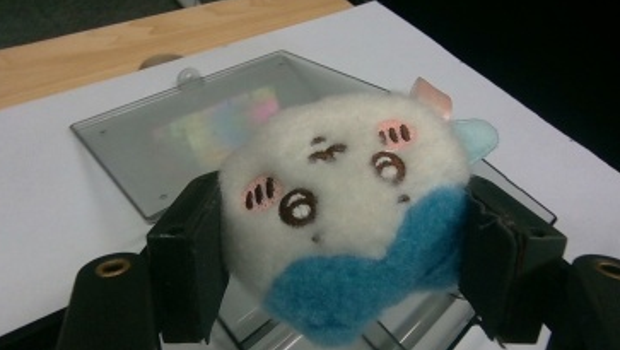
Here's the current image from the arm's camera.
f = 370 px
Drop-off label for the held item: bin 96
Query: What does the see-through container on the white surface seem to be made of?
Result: It seems to be made of clear, slightly grey plastic.
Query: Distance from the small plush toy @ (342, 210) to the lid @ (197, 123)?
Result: Approx. 22.3 cm.
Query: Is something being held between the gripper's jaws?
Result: Yes, it is.
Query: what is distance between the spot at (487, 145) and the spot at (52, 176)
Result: Approx. 23.9 cm.
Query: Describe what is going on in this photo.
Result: A black gripper is holding a white and blue plush toy with an embroidered face, which appears upside down. Behind and below it is a clear, greyish container on a white surface. A strip of light wood shows at the upper left.
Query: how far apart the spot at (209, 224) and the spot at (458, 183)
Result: Approx. 5.3 cm.
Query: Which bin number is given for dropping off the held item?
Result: The held item should go in bin 96.
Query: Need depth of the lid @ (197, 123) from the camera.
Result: Approx. 27.0 cm.
